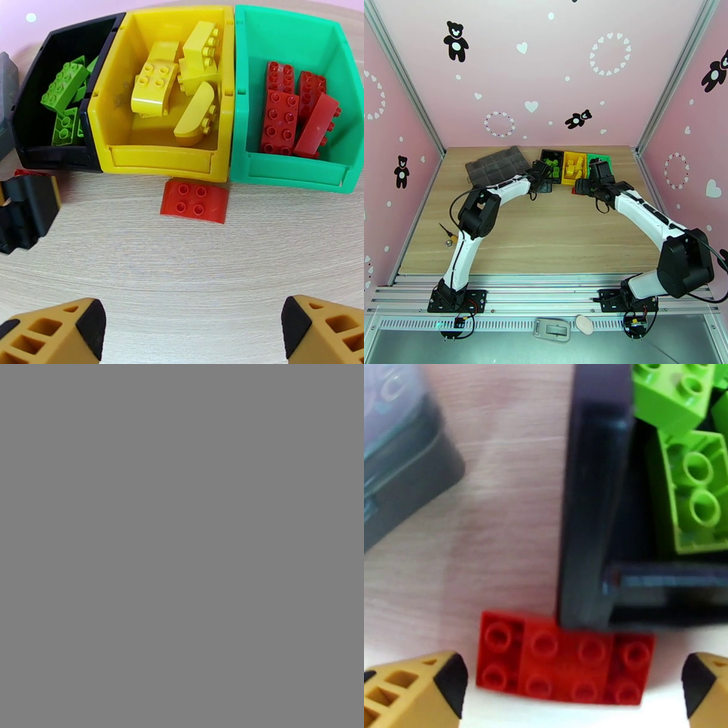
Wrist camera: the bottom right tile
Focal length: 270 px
alignment offset from the gripper axis to the black bin at (592,497) ... 0.00 m right, 0.07 m up
